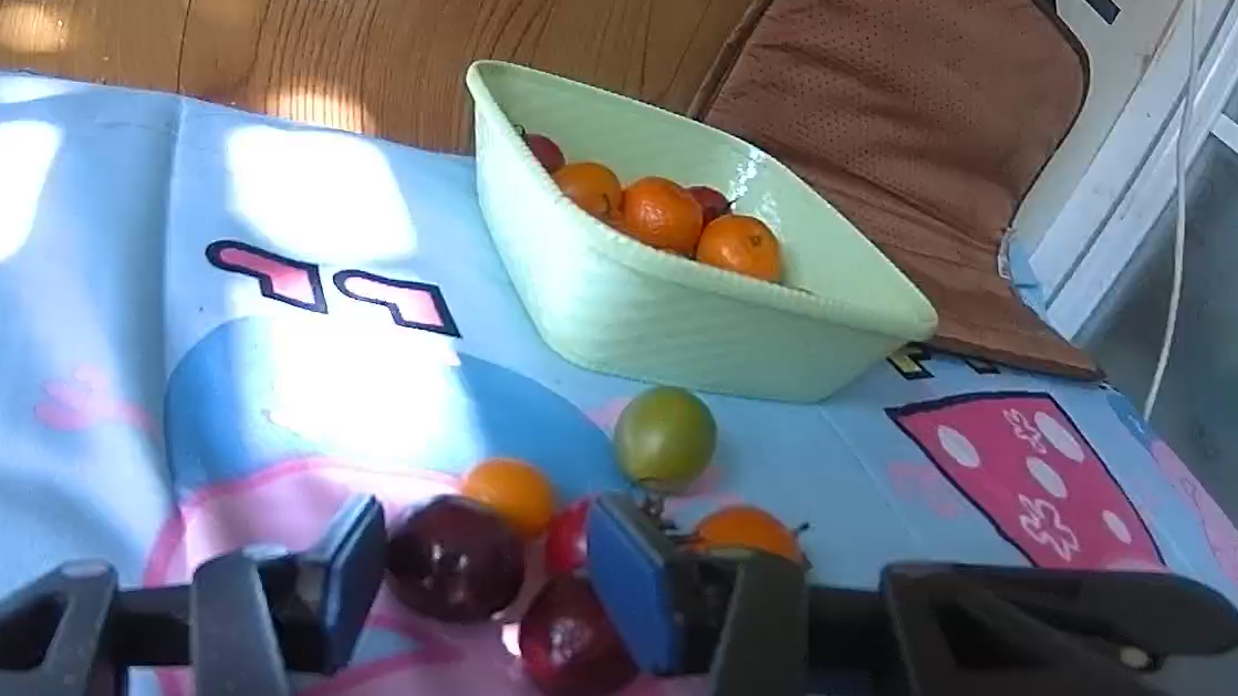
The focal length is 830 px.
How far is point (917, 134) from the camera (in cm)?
51.0
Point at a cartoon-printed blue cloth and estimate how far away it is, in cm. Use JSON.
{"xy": [60, 273], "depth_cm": 20.2}
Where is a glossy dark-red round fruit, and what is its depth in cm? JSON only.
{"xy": [456, 558], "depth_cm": 15.9}
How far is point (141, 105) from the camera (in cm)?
29.4
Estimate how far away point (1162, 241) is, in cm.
58.7
